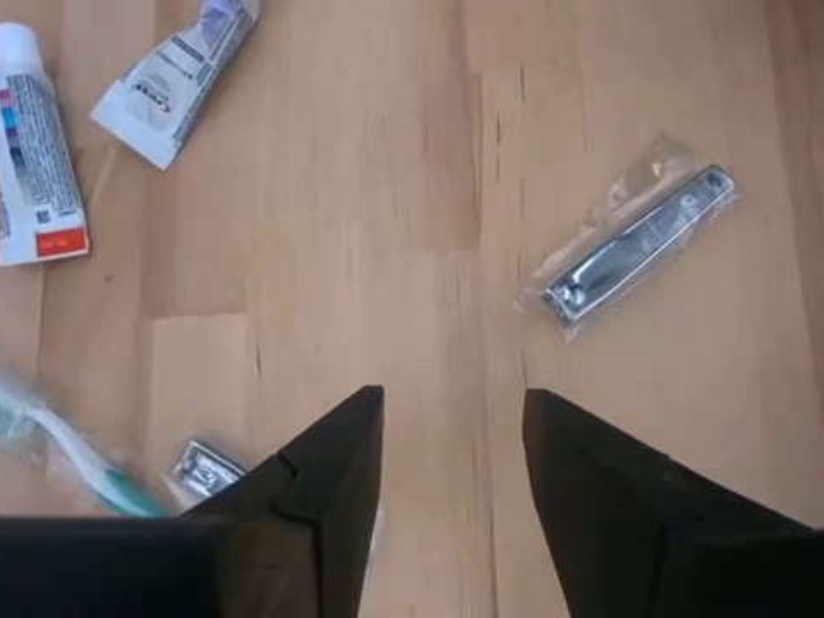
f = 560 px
> If the robot exchanged the positions of the white tube at (148, 109) and the toothbrush at (2, 409), would the white tube at (148, 109) appear on the left or right of the toothbrush at (2, 409)?
left
> Splitting the photo into two halves along a vertical line through the gripper, is the white tube at (148, 109) missing from the left or right part?
right
> From the camera's perspective, should a hand pushing the toothbrush at (2, 409) sideways away from the gripper start on its left or right side?
right
